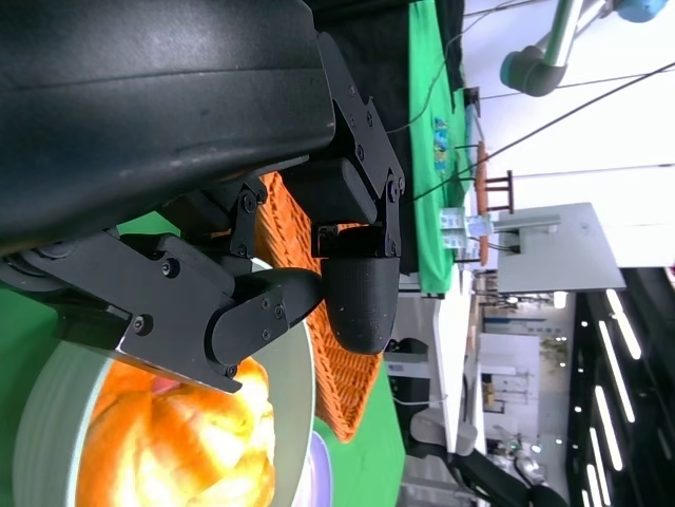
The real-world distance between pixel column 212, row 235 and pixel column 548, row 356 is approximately 5900 millimeters.
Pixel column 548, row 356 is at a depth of 5231 millimeters.
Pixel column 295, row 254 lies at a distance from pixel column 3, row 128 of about 410 millimeters.
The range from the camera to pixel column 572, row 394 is 5300 millimeters.
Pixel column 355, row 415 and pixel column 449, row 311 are 929 millimeters apart.
